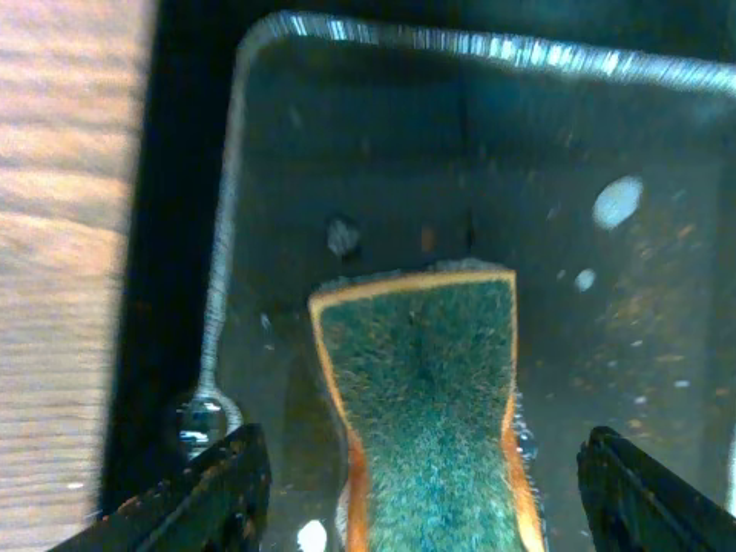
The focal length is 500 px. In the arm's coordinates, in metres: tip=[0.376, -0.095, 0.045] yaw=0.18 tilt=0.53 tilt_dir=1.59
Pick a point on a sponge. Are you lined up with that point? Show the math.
Sponge: at (413, 330)
Going straight down, the gripper lands at: (411, 421)
Gap right in the picture ~ 0.000 m
Gap up in the picture ~ 0.022 m
Picture right, in the arm's axes = (cos(yaw), sin(yaw)) = (cos(0.18), sin(0.18)) = (0.984, 0.179)
Picture up, in the arm's axes = (-sin(yaw), cos(yaw)) = (-0.179, 0.984)
Move = gap right * picture right + gap up * picture up = 0.000 * (0.984, 0.179) + 0.022 * (-0.179, 0.984) = (-0.004, 0.022) m
New position = tip + move = (0.376, -0.095) + (-0.004, 0.022) = (0.372, -0.073) m
Distance to move = sqrt((-0.004)**2 + 0.022**2) = 0.022 m
Lined up (within 0.02 m)? 0.022 >= 0.02, so no
